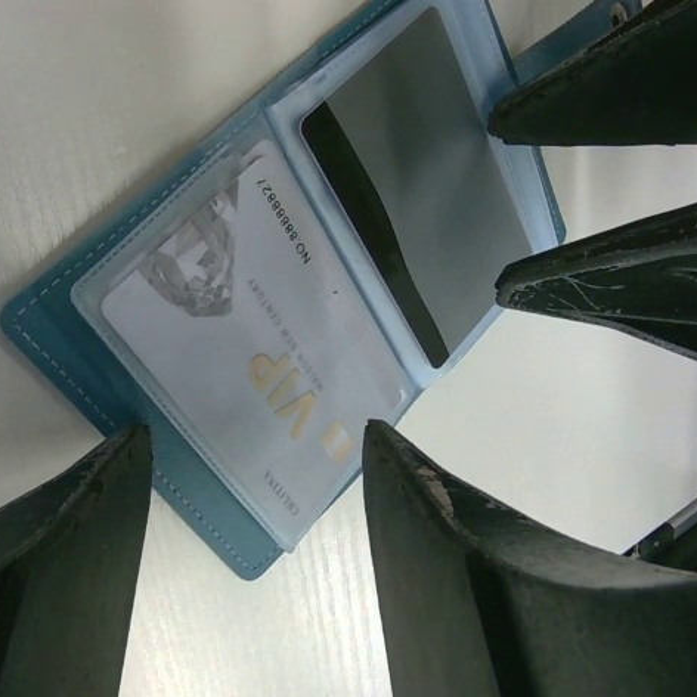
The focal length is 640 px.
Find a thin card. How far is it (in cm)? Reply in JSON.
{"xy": [237, 313], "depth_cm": 15.2}
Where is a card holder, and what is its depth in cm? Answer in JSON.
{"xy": [84, 338], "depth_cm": 13.9}
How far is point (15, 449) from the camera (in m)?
0.141
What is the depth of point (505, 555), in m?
0.073
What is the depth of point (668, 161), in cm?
25.4
